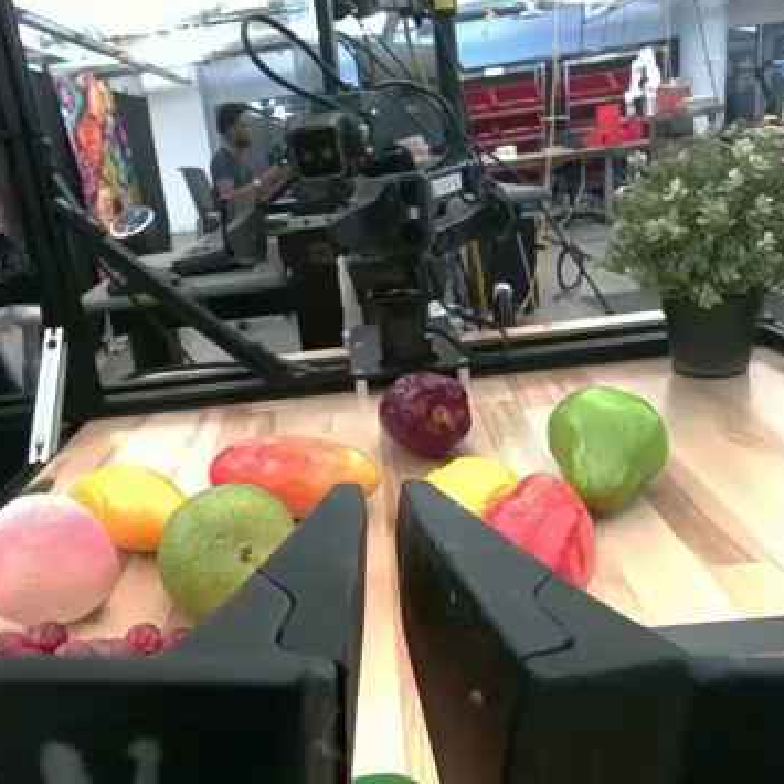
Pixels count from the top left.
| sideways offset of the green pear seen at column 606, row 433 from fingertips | 19.0 cm right |
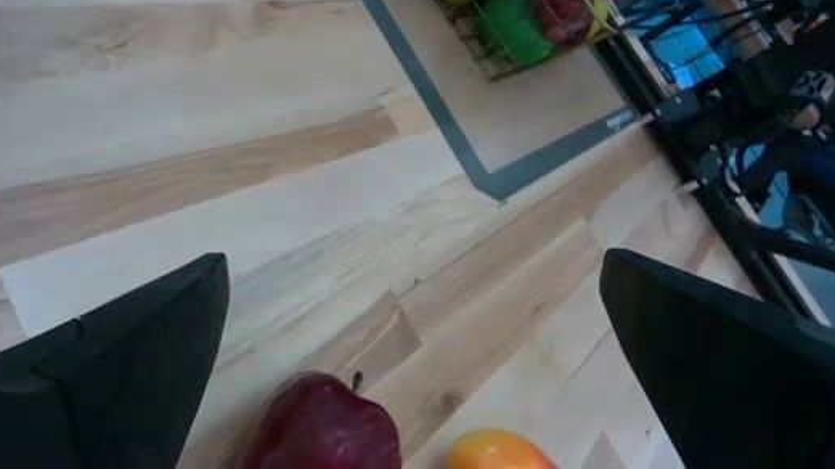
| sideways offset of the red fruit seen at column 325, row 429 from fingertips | 2.7 cm left |
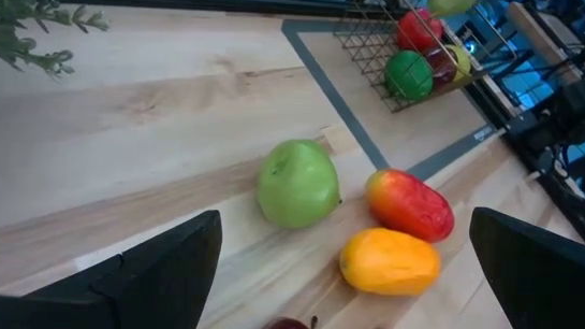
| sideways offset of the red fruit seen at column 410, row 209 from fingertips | 8.6 cm right |
